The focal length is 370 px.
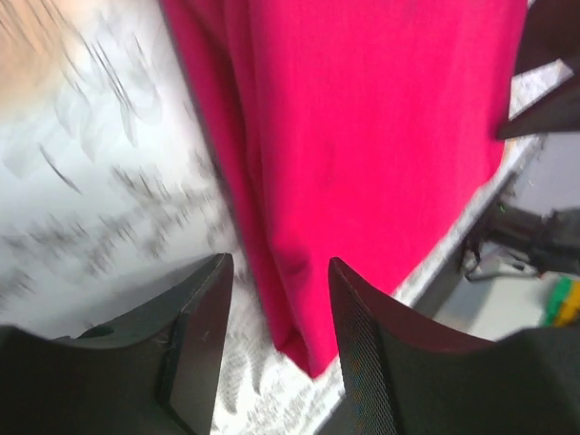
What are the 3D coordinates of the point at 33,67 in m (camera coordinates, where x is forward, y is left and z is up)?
(0.081, 0.057, 0.033)

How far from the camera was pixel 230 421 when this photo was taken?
203 millimetres

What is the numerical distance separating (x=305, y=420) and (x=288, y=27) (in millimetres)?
281

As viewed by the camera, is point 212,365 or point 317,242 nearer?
point 212,365

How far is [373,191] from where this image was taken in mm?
176

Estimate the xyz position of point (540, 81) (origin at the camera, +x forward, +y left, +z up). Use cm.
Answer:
(50.4, -33.6, 18.3)

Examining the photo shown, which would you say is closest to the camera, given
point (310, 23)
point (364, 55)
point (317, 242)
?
point (310, 23)

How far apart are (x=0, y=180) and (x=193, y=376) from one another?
0.06m

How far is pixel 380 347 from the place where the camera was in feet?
0.23

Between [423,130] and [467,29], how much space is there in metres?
0.05

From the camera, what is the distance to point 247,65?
104mm

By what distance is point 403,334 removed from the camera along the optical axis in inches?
2.83

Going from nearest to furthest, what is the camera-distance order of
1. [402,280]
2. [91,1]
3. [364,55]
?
[91,1]
[364,55]
[402,280]

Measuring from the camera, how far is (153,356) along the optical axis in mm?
61

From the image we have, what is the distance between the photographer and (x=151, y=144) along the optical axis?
109 millimetres

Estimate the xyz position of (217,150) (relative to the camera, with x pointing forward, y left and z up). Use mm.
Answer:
(123, 24, 22)

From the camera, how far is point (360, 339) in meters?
0.09

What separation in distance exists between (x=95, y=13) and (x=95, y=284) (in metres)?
0.07

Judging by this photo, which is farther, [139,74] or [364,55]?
[364,55]

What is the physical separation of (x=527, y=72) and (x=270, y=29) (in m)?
0.27

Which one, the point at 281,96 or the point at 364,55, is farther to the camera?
the point at 364,55

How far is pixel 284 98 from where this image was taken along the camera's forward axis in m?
0.11

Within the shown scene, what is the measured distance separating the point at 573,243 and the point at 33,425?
1.880ft
